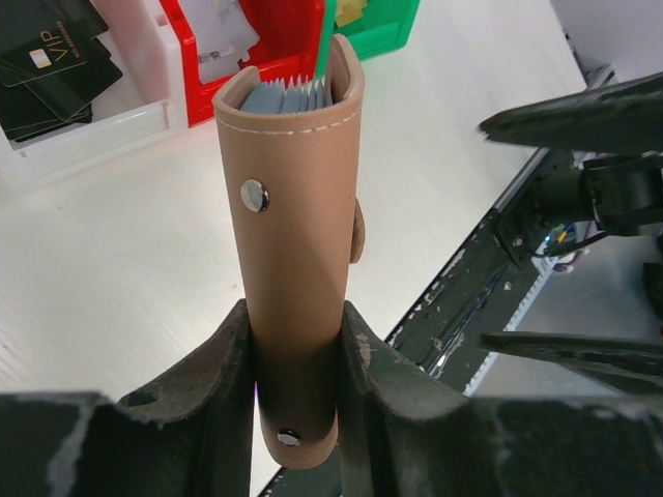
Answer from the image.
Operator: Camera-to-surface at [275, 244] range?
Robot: Roughly 89 mm from the viewpoint.
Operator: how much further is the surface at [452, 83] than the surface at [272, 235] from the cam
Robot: Around 431 mm, I think.
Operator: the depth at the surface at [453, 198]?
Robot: Approximately 508 mm.
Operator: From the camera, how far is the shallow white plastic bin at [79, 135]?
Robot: It's roughly 261 mm from the lens.
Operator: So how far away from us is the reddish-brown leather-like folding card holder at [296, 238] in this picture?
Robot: Somewhere near 89 mm.
